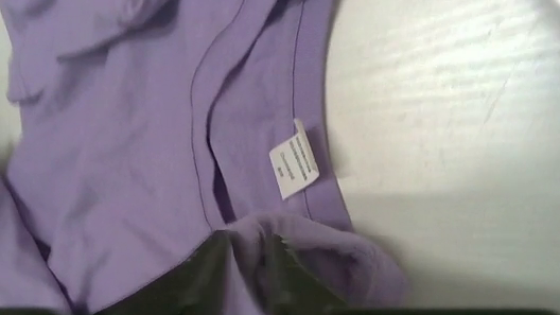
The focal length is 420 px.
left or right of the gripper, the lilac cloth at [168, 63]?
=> left
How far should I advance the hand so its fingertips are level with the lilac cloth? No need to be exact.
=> approx. 13 centimetres
